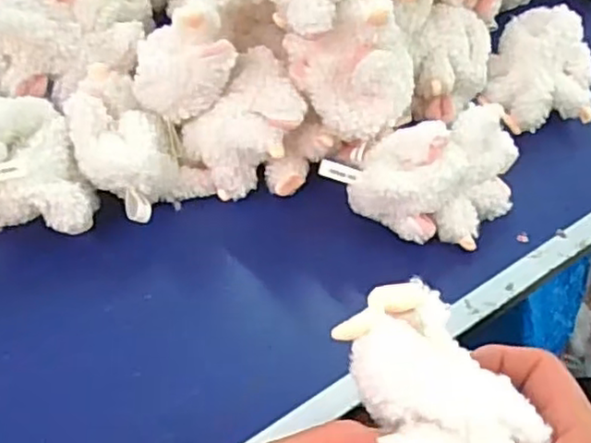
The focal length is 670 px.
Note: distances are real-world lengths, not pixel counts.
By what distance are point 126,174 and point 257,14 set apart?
183 millimetres

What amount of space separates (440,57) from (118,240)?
27.9 centimetres

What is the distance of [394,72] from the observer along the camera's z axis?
45.2cm

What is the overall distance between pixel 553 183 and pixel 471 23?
145 mm

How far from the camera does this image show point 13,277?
0.454m

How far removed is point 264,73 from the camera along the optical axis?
1.557ft

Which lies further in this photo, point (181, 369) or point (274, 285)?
point (274, 285)

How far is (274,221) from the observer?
1.609ft

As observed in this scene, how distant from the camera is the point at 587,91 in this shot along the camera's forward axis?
552mm

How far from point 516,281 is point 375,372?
0.244 meters

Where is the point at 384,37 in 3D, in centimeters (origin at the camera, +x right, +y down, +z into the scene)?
(5.8, -12.0, 43.7)

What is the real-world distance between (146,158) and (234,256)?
8.9 cm

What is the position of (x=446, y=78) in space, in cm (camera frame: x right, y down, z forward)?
(11.7, -11.1, 51.6)

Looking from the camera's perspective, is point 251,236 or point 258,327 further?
point 251,236

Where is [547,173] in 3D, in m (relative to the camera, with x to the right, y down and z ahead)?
(0.201, -0.039, 0.527)

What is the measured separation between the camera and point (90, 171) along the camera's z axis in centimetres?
45.9

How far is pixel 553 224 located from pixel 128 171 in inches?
12.05

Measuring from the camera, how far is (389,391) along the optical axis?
24.7 centimetres

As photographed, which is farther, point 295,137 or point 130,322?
point 295,137

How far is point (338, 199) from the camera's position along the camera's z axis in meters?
0.494

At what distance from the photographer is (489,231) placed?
0.490 m
